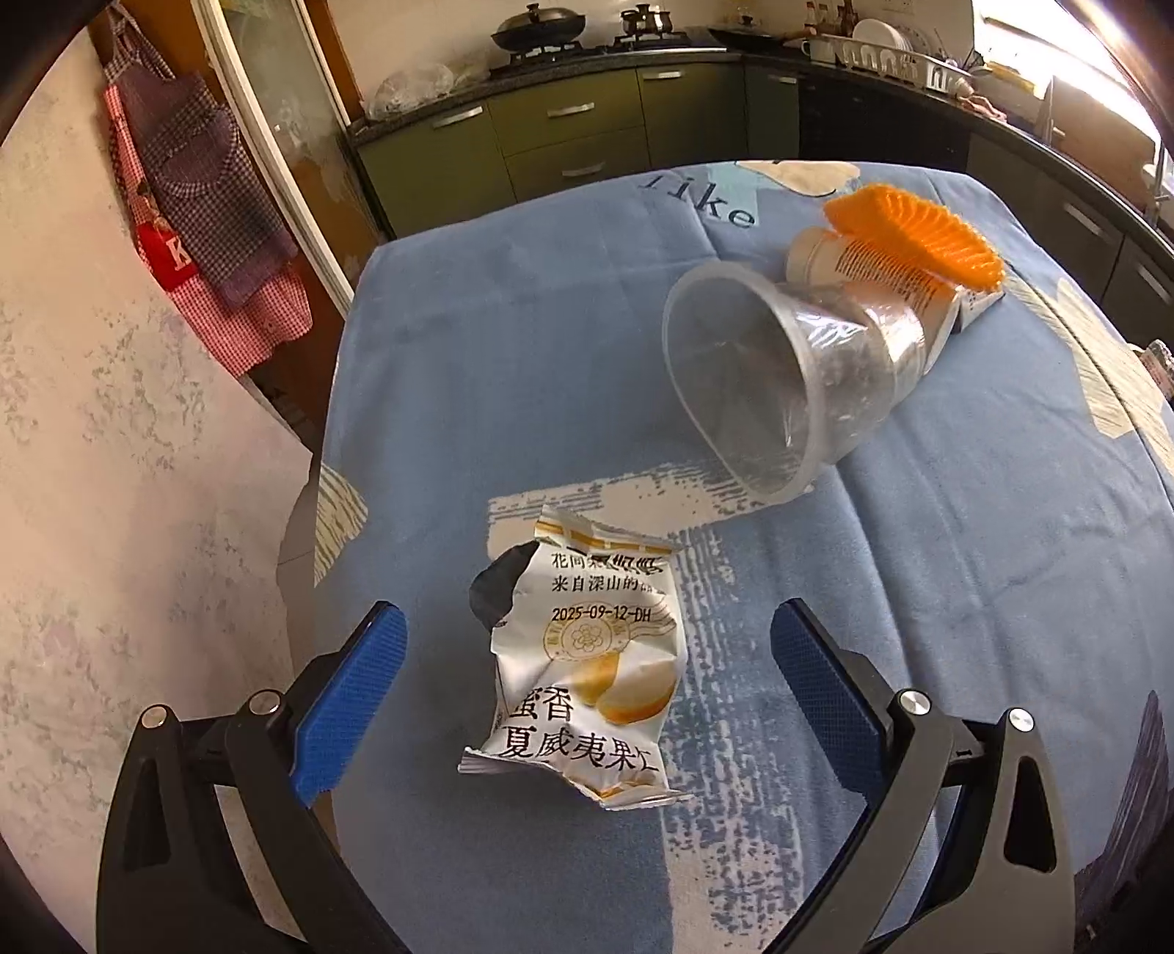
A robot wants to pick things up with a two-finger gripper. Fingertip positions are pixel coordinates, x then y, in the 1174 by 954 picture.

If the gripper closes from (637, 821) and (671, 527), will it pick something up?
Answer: Yes

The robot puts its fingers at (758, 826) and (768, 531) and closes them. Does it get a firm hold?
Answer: No

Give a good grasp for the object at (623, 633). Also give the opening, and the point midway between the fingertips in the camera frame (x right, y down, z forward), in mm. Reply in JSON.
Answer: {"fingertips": [[459, 649], [723, 662]], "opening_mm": 79, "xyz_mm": [1, 50, 122]}

